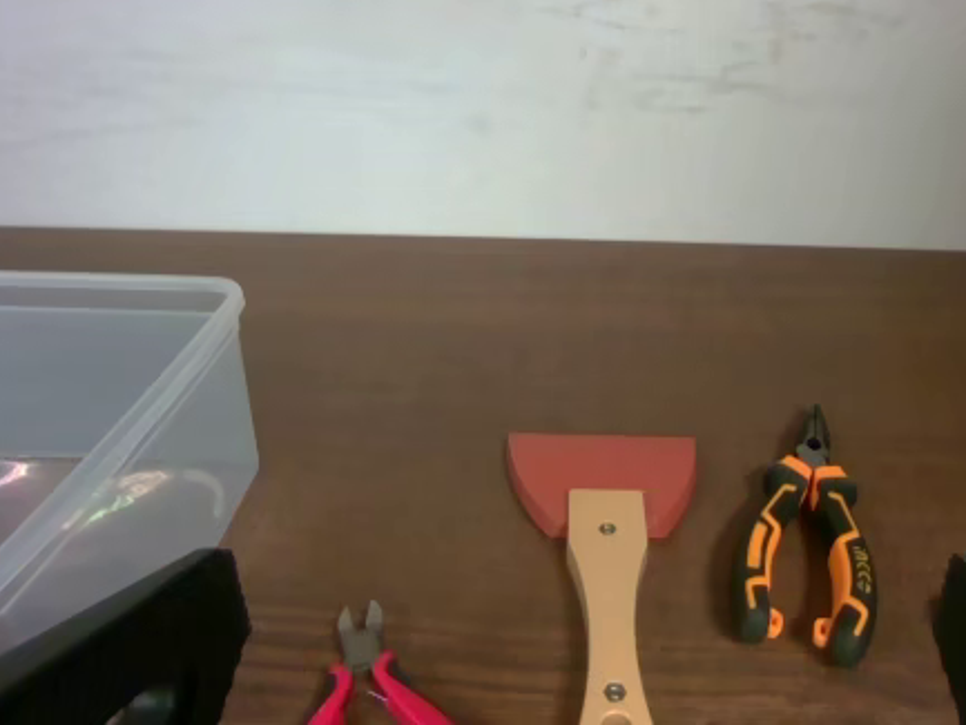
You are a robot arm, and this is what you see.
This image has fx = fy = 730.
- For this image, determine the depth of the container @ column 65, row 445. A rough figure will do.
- ~36 centimeters
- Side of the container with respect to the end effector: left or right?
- Left
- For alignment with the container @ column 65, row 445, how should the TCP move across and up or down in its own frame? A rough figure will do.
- Left 26 centimeters, down 13 centimeters
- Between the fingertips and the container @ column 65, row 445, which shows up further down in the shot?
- The fingertips
